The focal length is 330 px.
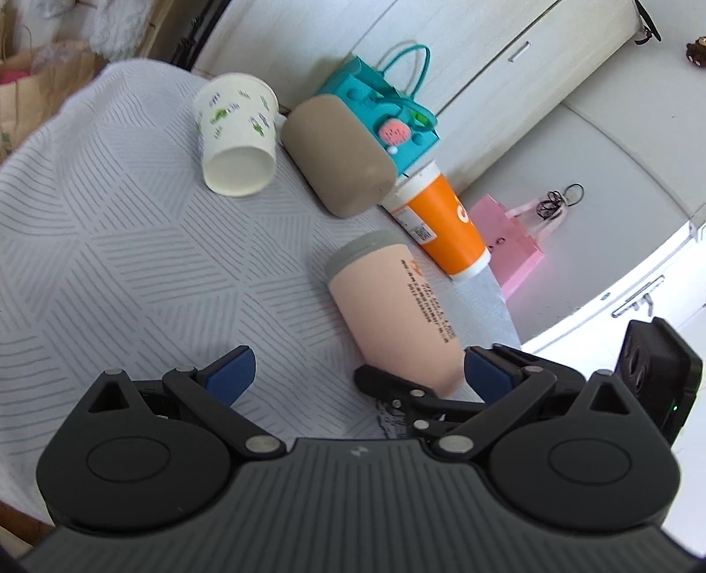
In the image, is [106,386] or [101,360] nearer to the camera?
[106,386]

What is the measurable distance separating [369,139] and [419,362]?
0.197 metres

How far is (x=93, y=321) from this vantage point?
0.114 m

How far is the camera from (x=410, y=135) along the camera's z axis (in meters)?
0.728

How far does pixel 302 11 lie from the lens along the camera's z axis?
60.8 centimetres

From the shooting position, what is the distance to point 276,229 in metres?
0.239

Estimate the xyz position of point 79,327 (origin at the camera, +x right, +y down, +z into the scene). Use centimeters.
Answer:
(-12.6, 2.5, 10.8)

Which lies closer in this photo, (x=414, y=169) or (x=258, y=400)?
(x=258, y=400)

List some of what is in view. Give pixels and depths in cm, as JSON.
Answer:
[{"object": "pink cup", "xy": [391, 309], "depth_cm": 19.4}, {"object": "tablecloth", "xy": [110, 247], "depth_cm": 13.9}]

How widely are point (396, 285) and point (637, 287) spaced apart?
3.074ft

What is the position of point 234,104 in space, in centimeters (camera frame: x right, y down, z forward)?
(-8.6, -11.7, 19.8)

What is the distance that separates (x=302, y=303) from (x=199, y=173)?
4.88 inches

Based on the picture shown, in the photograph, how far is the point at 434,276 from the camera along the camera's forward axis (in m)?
0.368

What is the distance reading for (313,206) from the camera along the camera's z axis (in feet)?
0.936

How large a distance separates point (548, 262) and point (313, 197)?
85.0cm

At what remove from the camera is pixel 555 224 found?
87.5cm

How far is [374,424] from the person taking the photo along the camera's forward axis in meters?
0.193

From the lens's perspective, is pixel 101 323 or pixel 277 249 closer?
pixel 101 323
